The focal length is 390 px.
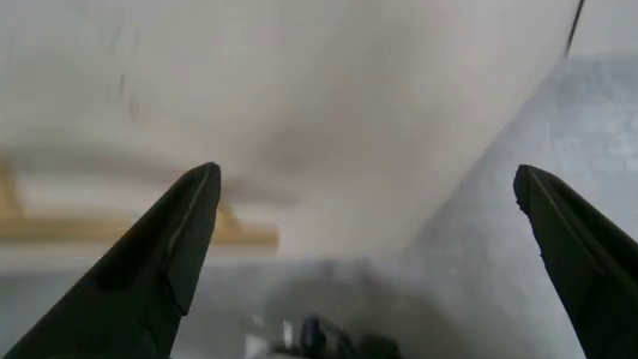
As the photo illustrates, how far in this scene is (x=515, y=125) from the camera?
0.68 metres

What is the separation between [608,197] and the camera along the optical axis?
0.60m

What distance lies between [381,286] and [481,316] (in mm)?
181

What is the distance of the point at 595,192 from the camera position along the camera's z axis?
60.6cm

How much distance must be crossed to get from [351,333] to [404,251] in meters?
0.19

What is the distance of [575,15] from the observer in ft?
1.49

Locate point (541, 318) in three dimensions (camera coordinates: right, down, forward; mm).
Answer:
(359, 225, 613)

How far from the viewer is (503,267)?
0.65 meters

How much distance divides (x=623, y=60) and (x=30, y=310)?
1.10 m

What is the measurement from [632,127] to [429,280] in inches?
16.16

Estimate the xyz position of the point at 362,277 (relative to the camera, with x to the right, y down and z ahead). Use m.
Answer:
(0.085, 0.189, 0.755)

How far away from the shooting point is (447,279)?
685 millimetres

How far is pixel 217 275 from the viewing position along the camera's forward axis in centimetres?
91.5

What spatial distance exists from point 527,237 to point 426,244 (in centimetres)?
17.0

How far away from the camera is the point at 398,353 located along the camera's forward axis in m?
0.70

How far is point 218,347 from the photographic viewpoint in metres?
0.88

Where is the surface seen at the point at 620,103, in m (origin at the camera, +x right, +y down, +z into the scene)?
(0.487, -0.122, 0.607)

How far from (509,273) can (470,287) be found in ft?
0.22
